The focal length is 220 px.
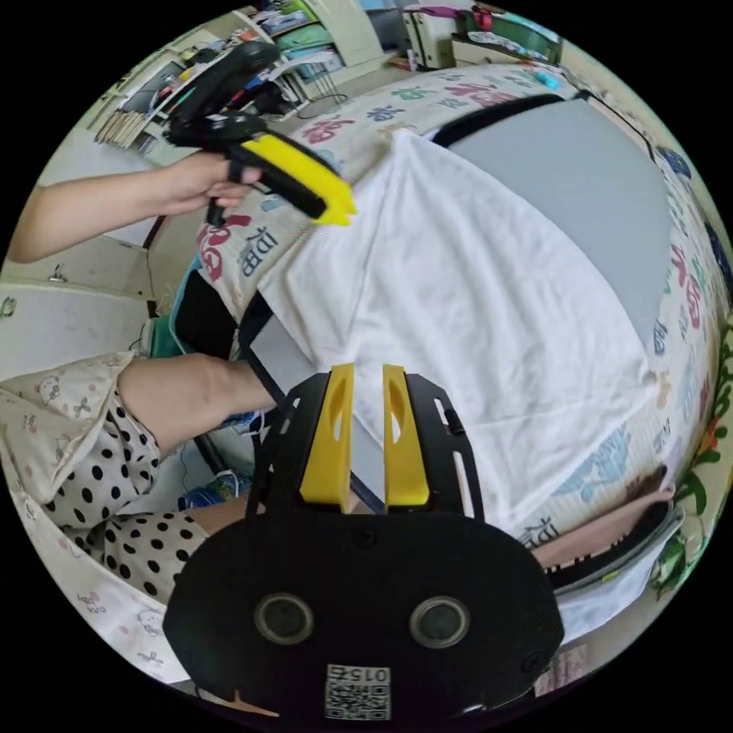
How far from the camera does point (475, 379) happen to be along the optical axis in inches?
10.37

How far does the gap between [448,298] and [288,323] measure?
0.781 ft

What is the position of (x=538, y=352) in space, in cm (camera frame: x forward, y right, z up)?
(23.4, 22.7, 3.1)

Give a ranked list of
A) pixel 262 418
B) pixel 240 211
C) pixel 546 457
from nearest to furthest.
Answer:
1. pixel 546 457
2. pixel 240 211
3. pixel 262 418

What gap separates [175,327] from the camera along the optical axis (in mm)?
702

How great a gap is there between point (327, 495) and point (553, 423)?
0.317m

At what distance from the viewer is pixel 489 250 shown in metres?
0.230

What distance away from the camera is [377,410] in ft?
0.982

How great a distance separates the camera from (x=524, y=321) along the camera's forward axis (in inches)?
9.23

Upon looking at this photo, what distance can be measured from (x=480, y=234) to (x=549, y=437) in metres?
0.291

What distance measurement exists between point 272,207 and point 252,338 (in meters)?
0.260

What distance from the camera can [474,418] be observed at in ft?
0.880

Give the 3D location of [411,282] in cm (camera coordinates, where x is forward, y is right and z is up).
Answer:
(26.9, 5.8, 12.5)

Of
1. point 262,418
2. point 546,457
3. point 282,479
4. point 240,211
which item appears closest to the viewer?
point 282,479

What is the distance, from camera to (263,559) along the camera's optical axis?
0.038m

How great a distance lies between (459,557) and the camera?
0.129ft

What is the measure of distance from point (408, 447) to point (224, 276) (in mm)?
498

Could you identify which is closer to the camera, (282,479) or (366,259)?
(282,479)

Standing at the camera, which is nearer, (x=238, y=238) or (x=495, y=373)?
(x=495, y=373)

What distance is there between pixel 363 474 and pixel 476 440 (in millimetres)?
177

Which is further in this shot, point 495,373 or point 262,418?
point 262,418

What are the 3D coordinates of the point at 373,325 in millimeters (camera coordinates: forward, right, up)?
(290, 8, 69)

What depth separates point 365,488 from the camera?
0.320m
